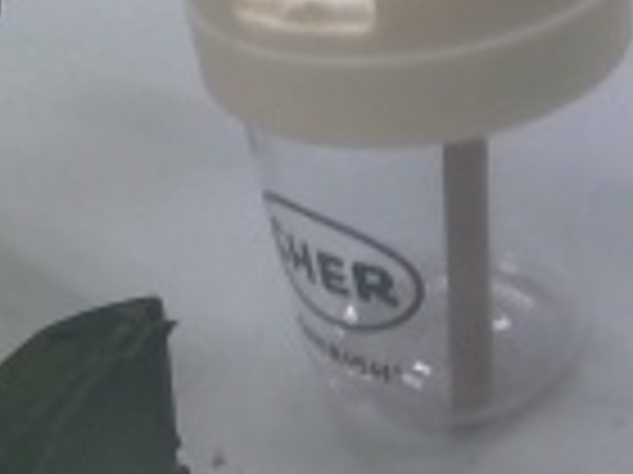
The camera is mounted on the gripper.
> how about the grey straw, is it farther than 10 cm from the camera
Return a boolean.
true
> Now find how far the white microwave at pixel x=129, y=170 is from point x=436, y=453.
I don't see the white microwave anywhere in the frame.
